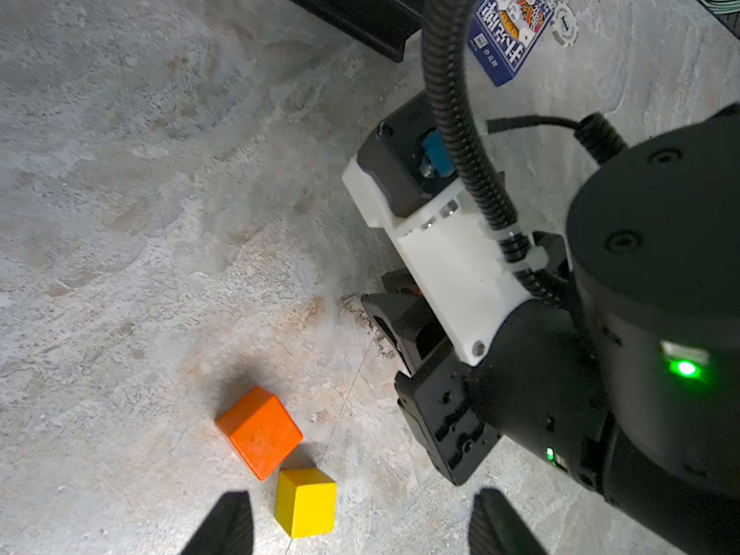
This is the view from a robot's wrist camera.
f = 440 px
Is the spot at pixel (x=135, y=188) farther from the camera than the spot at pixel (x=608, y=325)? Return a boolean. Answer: True
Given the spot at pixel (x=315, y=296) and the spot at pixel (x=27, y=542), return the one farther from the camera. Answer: The spot at pixel (x=315, y=296) sits farther back.
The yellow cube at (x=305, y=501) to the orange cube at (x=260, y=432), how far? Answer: Roughly 0.047 m.
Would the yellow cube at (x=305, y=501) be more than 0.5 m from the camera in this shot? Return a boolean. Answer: False
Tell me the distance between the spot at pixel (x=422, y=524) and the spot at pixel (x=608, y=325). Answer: Roughly 0.255 m in a straight line.
